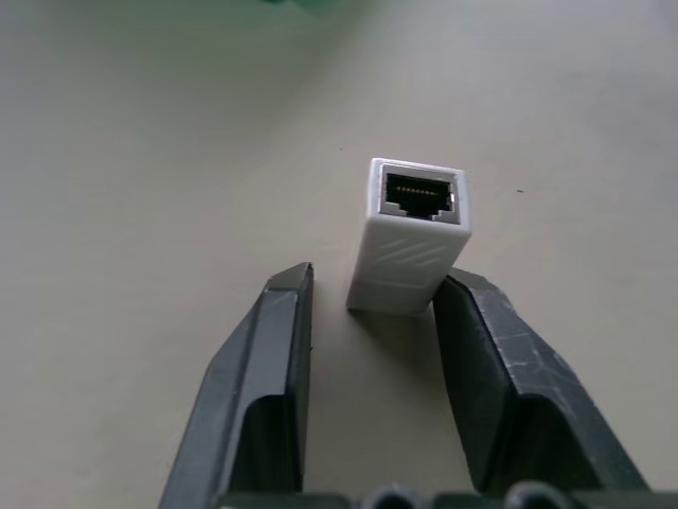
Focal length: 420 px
<question>Distance, the white coupler near (411,235) to pixel (414,347)?
(a) 3.8 cm (b) 2.5 cm (c) 5.8 cm</question>
<answer>(a) 3.8 cm</answer>
<question>At what distance from the camera does the white coupler near (411,235) appear?
(a) 7.6 cm (b) 32.9 cm (c) 3.7 cm (d) 15.8 cm</question>
<answer>(a) 7.6 cm</answer>
<question>Between pixel (414,347) and pixel (442,263), which is further from where the shot was taken?
(a) pixel (414,347) (b) pixel (442,263)</question>
<answer>(a) pixel (414,347)</answer>
<question>Please determine how far apart pixel (73,312) and pixel (170,340) are.
(a) 2.6 cm (b) 5.4 cm (c) 23.4 cm (d) 11.2 cm</question>
<answer>(a) 2.6 cm</answer>
<question>Let me know the depth of pixel (170,340).
(a) 21.0 cm (b) 4.6 cm (c) 9.9 cm</question>
<answer>(c) 9.9 cm</answer>
<question>For pixel (73,312) and pixel (279,346), which is farther from the camera?
(a) pixel (73,312) (b) pixel (279,346)</question>
<answer>(a) pixel (73,312)</answer>
<question>In this picture, how far from the camera is pixel (405,181)?
(a) 11.6 cm (b) 8.1 cm</question>
<answer>(b) 8.1 cm</answer>
<question>Find the distance between pixel (456,271) and the camera.
(a) 8.9 cm (b) 3.2 cm (c) 14.9 cm (d) 5.3 cm</question>
<answer>(a) 8.9 cm</answer>
